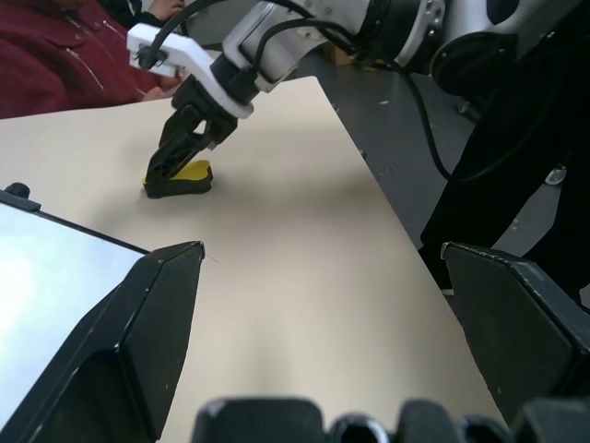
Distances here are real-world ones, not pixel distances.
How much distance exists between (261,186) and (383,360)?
202 mm

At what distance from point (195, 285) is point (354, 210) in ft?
0.761

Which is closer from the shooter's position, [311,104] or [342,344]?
[342,344]

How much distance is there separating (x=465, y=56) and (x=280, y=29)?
0.140 meters

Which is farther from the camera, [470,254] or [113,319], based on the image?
[470,254]

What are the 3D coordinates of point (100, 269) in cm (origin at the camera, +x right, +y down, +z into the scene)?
(-13.1, 3.2, 24.7)

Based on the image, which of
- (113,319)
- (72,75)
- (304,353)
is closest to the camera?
(113,319)

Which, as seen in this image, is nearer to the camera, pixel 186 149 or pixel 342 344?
pixel 342 344

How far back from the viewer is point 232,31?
0.979 ft

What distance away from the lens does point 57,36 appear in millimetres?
760

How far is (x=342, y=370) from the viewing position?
20.9cm

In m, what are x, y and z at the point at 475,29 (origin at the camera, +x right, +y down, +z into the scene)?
(0.130, -0.139, 0.257)

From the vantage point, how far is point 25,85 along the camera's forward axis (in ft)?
2.484

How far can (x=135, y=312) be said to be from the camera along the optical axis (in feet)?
0.206

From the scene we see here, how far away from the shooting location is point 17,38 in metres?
0.710

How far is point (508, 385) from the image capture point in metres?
0.074

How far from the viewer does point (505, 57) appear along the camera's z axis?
26.4cm

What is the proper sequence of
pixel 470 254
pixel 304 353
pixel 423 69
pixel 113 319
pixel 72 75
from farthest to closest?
pixel 72 75 > pixel 423 69 > pixel 304 353 > pixel 470 254 > pixel 113 319

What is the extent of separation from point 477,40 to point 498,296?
250mm

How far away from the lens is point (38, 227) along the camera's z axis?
9.45 inches

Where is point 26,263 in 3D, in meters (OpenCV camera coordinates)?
(-0.163, 0.024, 0.219)

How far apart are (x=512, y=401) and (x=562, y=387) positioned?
1.5cm

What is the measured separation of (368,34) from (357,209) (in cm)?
13.8
